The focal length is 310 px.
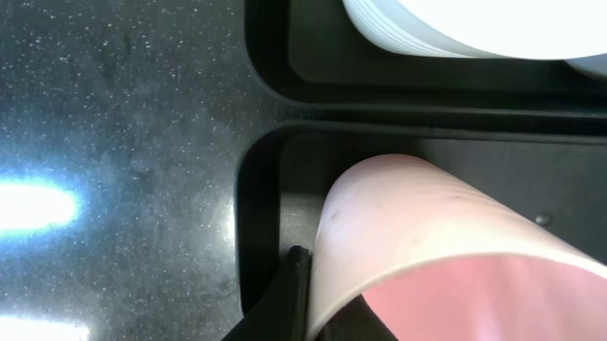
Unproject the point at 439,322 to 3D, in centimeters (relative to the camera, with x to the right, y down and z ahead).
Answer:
(5.5, 5.9, 11.8)

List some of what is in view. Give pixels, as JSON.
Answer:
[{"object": "pink cup", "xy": [428, 236]}]

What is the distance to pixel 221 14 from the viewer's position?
0.505ft

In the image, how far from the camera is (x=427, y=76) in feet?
0.502

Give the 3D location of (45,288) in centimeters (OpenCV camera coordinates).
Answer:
(-15.4, 7.2, 18.6)

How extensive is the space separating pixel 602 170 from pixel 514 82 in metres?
0.065

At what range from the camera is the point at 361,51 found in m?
0.153

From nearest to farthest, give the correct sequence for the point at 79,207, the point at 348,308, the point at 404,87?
the point at 348,308 < the point at 404,87 < the point at 79,207

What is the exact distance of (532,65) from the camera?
151mm

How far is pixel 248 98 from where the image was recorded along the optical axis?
161 mm

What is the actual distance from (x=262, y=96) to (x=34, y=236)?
6.25 inches

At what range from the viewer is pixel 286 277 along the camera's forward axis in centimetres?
7.9

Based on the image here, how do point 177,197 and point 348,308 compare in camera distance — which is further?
point 177,197

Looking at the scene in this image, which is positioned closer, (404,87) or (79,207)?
(404,87)

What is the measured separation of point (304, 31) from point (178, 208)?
0.384ft

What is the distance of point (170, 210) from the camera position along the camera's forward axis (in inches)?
6.85

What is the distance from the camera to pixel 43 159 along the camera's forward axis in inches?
6.74

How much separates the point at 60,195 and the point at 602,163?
0.961 ft
